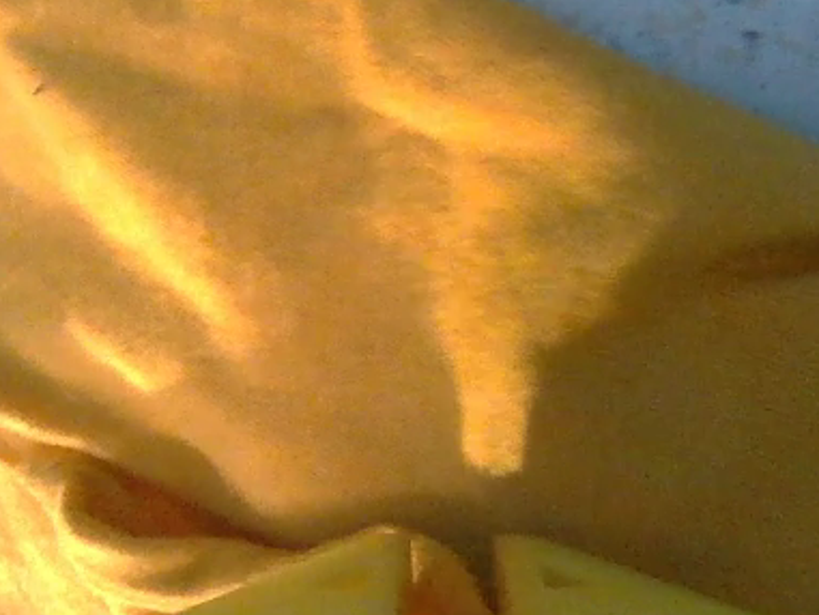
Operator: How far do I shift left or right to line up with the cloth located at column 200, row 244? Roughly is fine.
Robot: 3 centimeters to the left
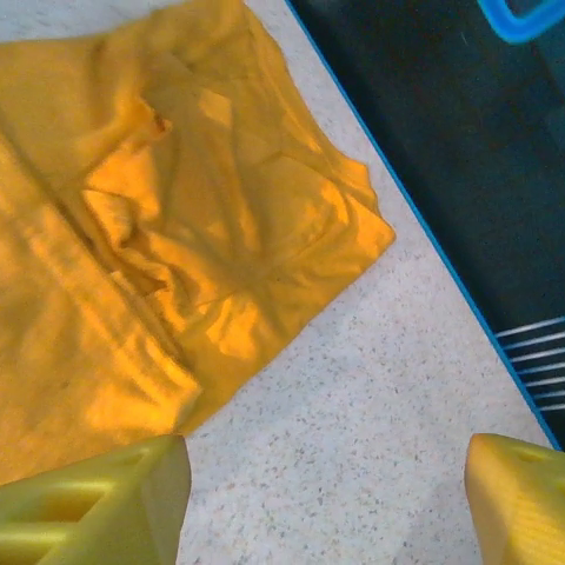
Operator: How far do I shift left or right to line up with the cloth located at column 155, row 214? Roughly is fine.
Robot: 10 centimeters to the left
